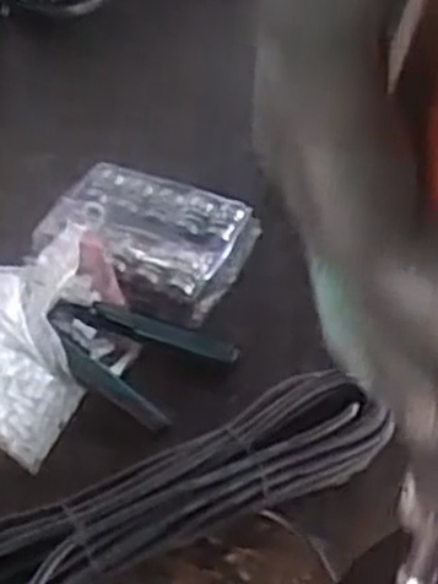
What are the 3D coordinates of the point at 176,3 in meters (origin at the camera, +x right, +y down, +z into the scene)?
(-0.060, -0.374, 1.321)

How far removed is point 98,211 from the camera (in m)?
0.874

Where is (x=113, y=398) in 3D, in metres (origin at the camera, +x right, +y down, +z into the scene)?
(-0.078, 0.078, 0.705)

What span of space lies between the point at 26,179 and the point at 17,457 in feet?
1.250

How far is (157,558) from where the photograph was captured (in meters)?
0.632

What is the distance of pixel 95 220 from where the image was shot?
2.839ft

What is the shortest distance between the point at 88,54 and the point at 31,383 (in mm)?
588

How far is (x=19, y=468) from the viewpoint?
0.687 m

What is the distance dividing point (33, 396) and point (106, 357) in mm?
77

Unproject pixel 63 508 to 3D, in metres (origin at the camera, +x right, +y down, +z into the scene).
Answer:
(-0.101, 0.140, 0.607)

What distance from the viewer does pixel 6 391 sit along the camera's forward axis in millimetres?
692

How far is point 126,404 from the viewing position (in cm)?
70.1

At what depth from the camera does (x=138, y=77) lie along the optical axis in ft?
3.951

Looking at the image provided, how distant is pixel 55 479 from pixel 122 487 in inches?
3.92

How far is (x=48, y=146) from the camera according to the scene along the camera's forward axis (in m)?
1.035

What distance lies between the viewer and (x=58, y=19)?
1199 millimetres
